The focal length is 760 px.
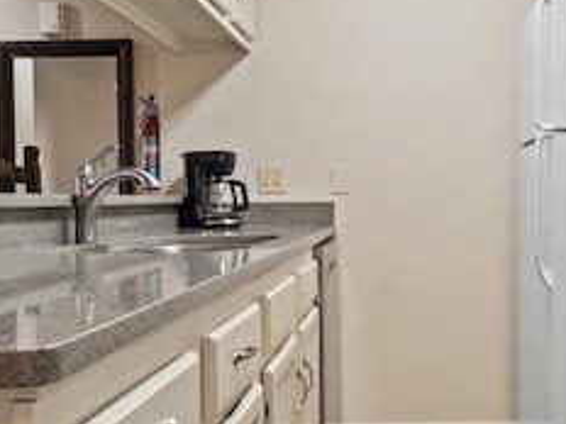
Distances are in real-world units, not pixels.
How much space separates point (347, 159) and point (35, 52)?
1455mm

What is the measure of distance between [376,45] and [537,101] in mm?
943

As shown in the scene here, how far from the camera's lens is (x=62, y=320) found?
0.78 meters

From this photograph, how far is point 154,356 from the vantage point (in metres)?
0.92

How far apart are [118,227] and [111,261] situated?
90 centimetres

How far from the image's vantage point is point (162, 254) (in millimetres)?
1820

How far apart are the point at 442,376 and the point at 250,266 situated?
1.98 meters

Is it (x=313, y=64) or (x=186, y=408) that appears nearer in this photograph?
(x=186, y=408)

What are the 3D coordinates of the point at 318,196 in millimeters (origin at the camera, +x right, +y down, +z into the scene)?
(160, -68, 3157)

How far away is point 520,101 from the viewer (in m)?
2.70

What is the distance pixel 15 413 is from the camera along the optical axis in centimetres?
64

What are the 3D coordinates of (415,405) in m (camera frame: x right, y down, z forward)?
(0.56, 0.80, 3.12)

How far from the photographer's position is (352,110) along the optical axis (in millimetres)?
3134

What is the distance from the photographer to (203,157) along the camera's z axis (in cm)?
296

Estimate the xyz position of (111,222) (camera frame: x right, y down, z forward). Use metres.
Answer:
(-0.51, 0.03, 2.45)

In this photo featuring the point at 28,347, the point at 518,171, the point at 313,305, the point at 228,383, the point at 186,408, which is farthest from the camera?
the point at 518,171

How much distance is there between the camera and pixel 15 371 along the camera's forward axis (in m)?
0.63

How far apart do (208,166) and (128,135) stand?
1.16 feet

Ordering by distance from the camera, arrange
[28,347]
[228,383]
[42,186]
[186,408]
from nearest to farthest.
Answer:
[28,347] → [186,408] → [228,383] → [42,186]

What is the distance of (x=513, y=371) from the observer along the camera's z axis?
306 cm

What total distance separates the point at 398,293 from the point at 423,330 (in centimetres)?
18

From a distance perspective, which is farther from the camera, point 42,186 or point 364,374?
point 364,374
